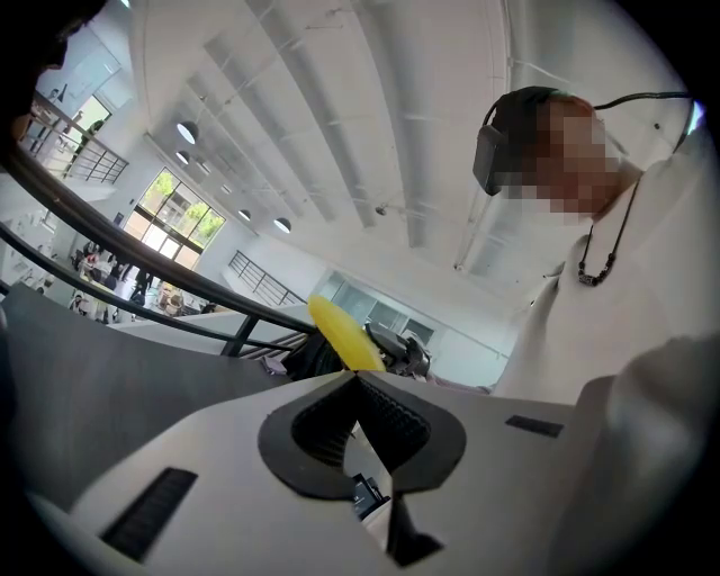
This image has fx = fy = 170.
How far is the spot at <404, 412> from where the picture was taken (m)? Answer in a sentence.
Its depth is about 0.068 m.
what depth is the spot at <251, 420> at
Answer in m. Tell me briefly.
About 0.053 m from the camera.
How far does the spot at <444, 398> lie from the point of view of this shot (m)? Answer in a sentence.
I'd estimate 0.071 m.
